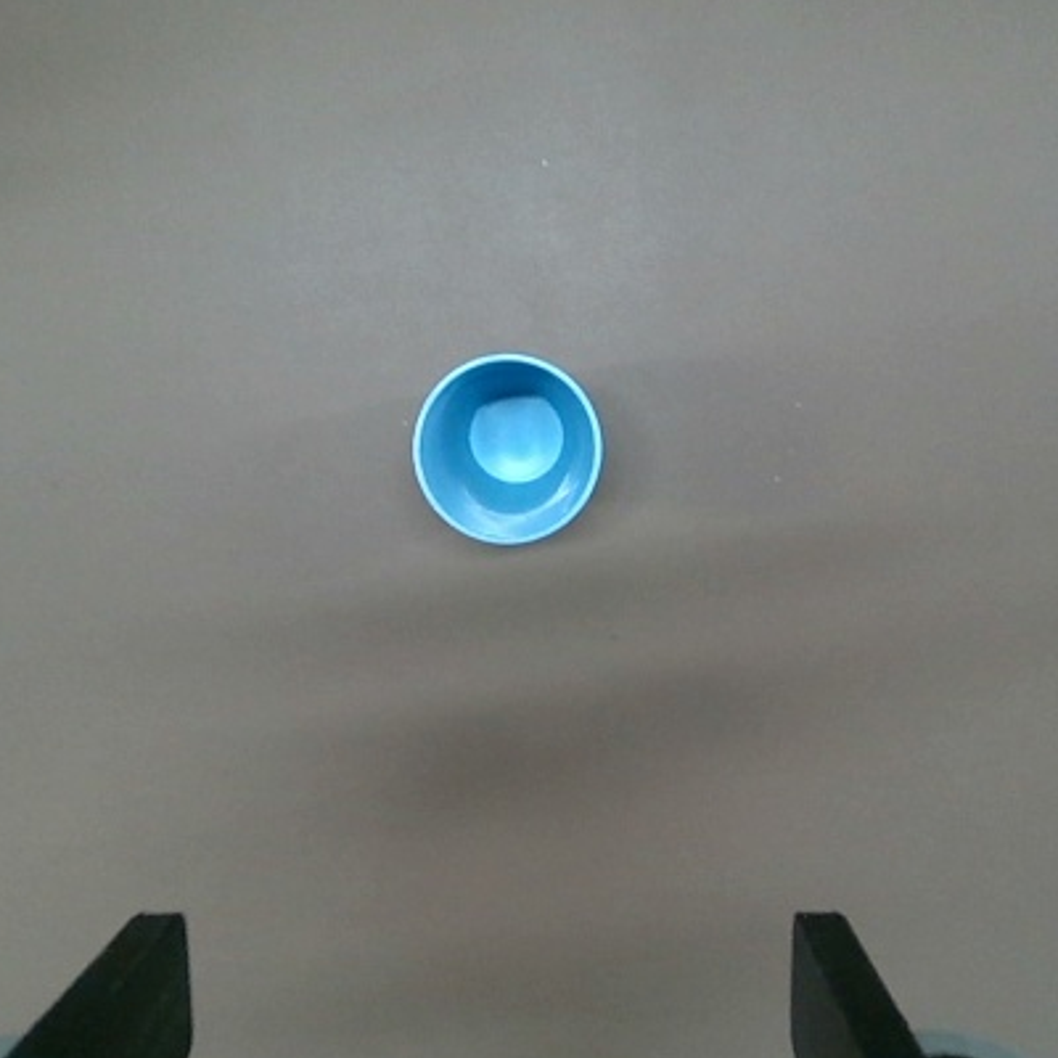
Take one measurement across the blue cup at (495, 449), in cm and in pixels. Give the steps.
True size ≈ 8.8 cm
Edges: (413, 449), (601, 449)
Size in the image = 601 − 413 = 188 px
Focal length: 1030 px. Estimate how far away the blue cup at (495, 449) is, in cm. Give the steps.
Depth = focal length × true size ÷ size in the image = 1030 × 8.8 ÷ 188 = 48.2 cm
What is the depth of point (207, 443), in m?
0.532
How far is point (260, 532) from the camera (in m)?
0.539
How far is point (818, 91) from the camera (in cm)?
50.7
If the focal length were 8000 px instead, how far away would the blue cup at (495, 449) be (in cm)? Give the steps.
Depth = focal length × true size ÷ size in the image = 8000 × 8.8 ÷ 188 = 374.5 cm
